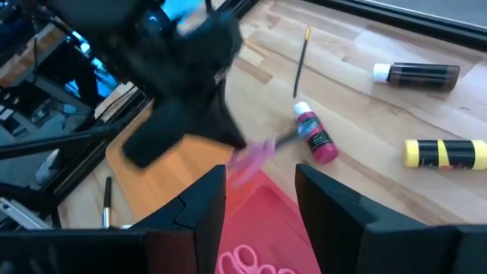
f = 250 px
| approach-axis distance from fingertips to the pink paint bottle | 216 mm |
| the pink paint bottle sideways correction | right 100 mm |
